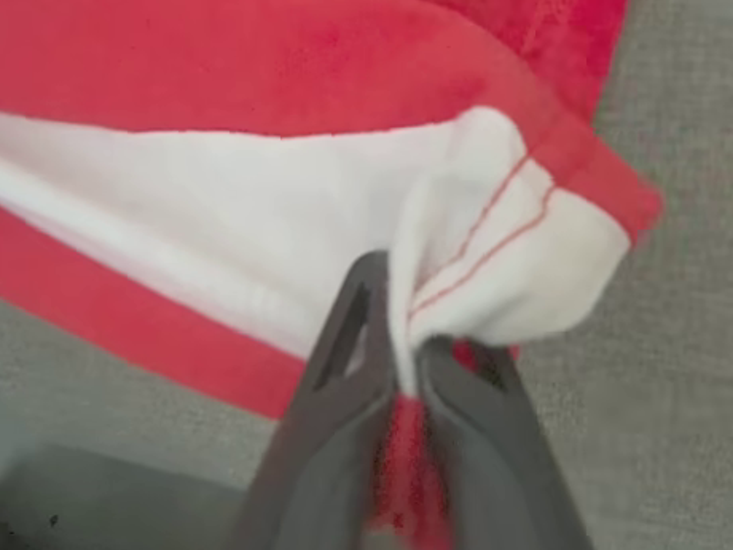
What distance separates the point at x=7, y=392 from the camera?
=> Approximately 21 cm.
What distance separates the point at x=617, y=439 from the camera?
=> Approximately 16 cm.
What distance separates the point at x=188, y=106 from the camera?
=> Approximately 16 cm.
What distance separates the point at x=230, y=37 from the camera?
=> Approximately 16 cm.
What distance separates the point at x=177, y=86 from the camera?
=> Approximately 16 cm.
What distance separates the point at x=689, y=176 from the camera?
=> Approximately 15 cm.
